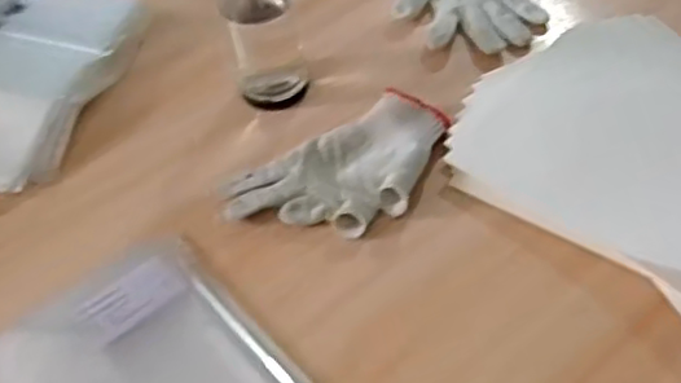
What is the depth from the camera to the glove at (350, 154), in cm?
64.4
